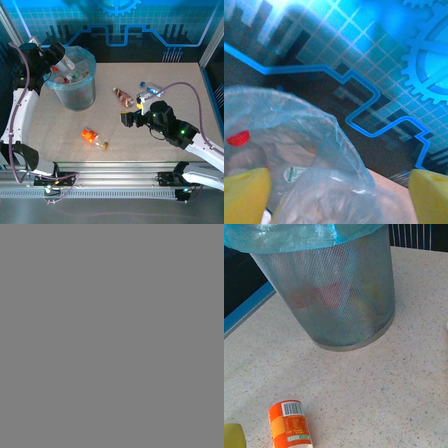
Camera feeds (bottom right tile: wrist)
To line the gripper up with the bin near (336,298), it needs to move 0.023 m to the left.
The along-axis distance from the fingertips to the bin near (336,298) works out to 0.302 m.
